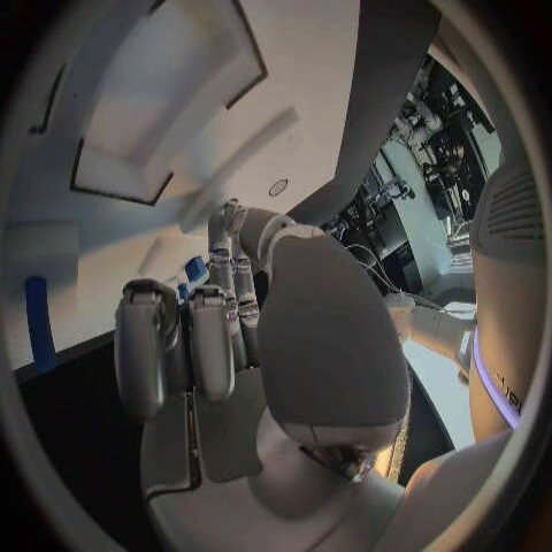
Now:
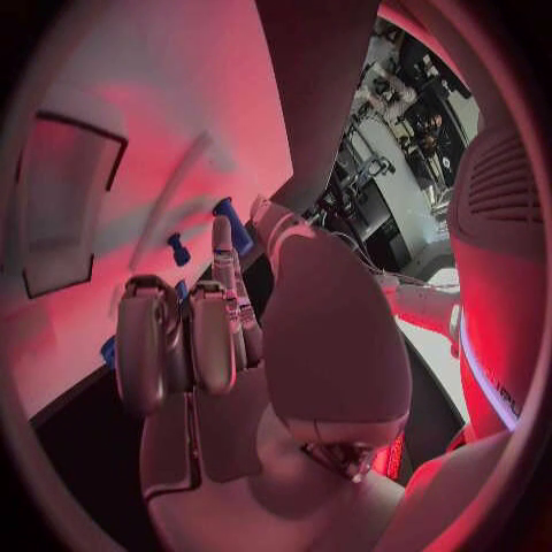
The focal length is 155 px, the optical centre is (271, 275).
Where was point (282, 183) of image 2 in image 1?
[320, 185]
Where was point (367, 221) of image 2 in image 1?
[384, 242]
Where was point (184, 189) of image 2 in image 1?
[262, 153]
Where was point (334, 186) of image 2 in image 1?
[359, 201]
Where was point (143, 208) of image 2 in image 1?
[223, 155]
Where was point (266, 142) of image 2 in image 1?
[327, 138]
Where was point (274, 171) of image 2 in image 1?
[322, 169]
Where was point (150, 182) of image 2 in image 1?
[240, 130]
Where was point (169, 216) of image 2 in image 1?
[239, 176]
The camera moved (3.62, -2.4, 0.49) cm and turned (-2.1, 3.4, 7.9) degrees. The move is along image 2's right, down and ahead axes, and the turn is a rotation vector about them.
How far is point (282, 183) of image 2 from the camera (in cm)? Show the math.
In image 1: (320, 185)
Lens distortion: too large to triangulate
Estimated depth ≈ 21.5 cm
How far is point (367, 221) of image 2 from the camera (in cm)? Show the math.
In image 1: (384, 242)
Lens distortion: too large to triangulate
Estimated depth ≈ 123.5 cm
